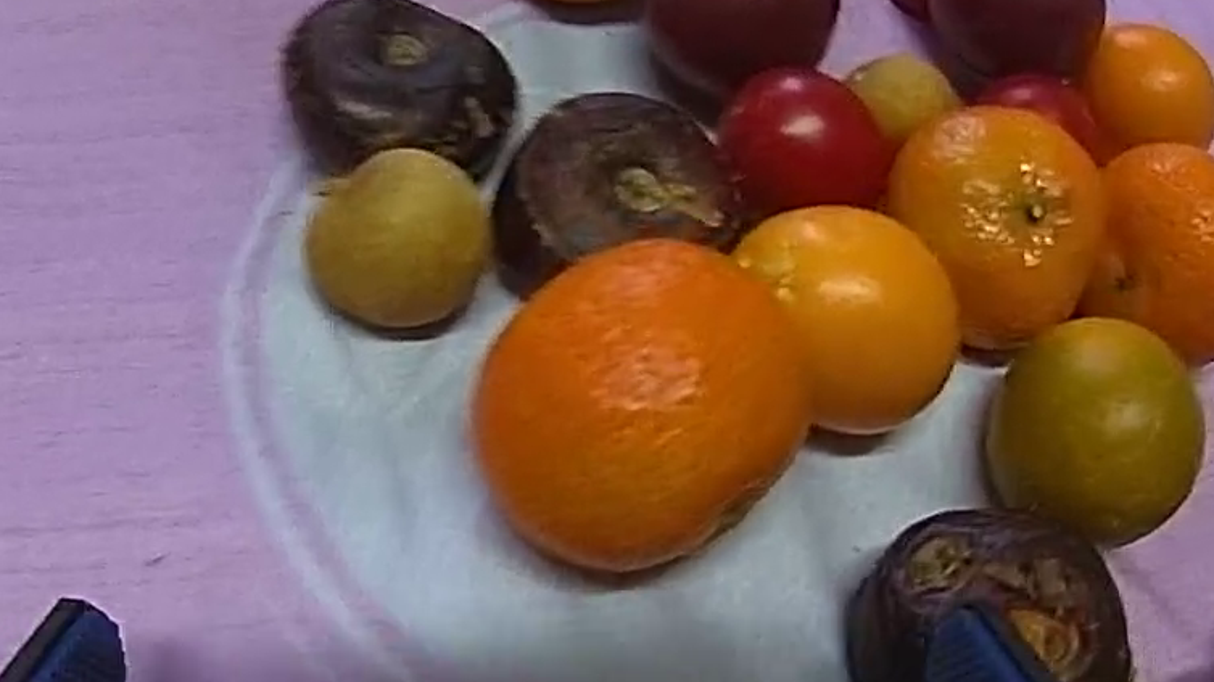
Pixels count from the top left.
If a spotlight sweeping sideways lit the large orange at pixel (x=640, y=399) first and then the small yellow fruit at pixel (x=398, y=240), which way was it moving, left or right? Left.
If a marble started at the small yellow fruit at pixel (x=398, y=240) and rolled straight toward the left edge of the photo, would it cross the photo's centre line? No.
